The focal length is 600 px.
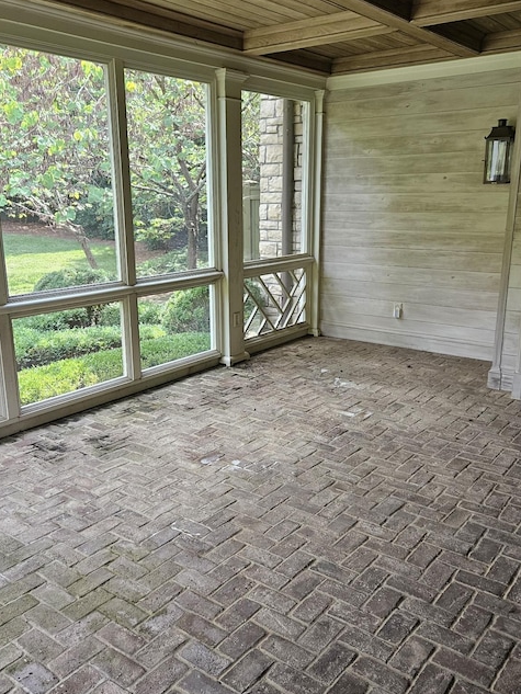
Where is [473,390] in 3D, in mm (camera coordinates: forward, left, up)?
(4892, -1740, -359)

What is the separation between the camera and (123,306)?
15.5 ft

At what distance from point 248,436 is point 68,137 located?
2.36 metres

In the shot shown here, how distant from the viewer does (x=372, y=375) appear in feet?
17.5

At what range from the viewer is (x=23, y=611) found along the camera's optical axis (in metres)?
2.34

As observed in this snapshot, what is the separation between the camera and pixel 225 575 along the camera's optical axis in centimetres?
255

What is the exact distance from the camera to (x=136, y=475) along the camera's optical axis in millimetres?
3457

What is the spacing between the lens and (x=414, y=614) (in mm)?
2304

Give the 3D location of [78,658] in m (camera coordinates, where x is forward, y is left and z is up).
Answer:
(2.10, 0.64, -1.10)

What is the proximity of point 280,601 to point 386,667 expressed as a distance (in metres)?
0.49

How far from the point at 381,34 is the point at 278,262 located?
2.35 meters

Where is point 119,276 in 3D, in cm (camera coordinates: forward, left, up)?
(468, 109, 54)

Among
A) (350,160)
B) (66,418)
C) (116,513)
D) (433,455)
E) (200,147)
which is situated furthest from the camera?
(350,160)

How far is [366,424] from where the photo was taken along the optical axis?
420 centimetres

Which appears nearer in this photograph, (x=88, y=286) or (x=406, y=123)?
(x=88, y=286)

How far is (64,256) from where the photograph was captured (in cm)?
428

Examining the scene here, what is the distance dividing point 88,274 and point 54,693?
3.07 meters

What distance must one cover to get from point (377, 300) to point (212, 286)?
1907 mm

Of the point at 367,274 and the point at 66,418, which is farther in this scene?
the point at 367,274

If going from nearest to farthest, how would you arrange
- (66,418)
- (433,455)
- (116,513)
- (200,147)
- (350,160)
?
(116,513) → (433,455) → (66,418) → (200,147) → (350,160)

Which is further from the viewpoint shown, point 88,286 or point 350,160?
point 350,160

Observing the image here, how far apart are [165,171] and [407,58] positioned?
8.49ft

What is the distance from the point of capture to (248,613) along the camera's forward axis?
2.31 metres
